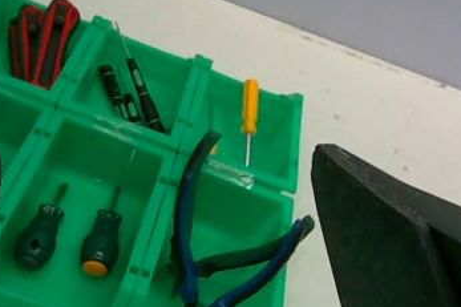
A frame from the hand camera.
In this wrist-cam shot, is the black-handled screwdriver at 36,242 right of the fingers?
nope

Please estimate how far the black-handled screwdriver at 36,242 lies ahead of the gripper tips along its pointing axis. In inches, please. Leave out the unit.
4.0

